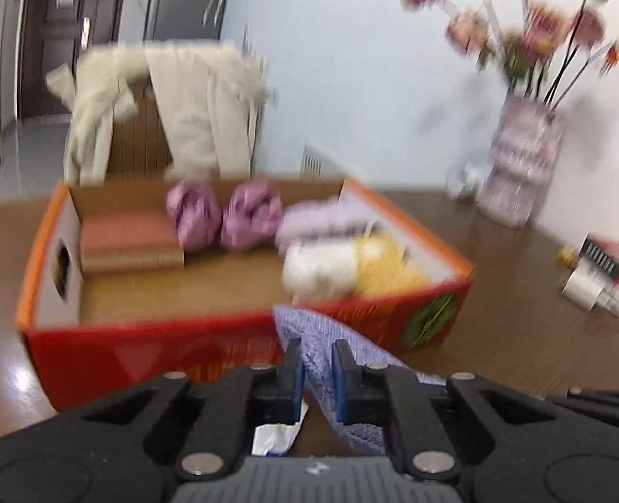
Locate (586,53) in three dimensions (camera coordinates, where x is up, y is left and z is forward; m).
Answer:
(0.372, -0.516, 0.536)

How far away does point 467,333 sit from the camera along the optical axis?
1.160 ft

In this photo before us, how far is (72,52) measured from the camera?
3.31 meters

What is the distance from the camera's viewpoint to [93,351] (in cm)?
18.6

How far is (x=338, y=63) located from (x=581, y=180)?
3.139ft

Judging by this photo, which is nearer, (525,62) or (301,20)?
(525,62)

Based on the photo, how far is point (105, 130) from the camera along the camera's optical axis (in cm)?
84.1

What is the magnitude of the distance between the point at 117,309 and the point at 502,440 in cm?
30.5

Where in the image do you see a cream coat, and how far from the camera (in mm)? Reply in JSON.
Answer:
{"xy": [173, 110], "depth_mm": 919}

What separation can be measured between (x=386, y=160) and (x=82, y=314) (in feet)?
3.23

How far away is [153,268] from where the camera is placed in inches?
13.58

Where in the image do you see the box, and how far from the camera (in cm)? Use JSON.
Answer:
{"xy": [163, 348], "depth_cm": 20.5}

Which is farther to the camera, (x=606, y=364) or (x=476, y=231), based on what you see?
(x=476, y=231)

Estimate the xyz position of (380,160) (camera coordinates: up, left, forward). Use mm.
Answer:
(272, -210, 1145)

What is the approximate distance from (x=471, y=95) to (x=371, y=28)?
0.47 meters

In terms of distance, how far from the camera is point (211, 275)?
364 mm

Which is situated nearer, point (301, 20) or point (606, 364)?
point (606, 364)

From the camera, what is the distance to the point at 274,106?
177.5 cm

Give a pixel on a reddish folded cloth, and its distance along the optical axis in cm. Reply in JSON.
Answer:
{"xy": [128, 237], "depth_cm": 33.7}

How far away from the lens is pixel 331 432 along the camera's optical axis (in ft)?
0.77
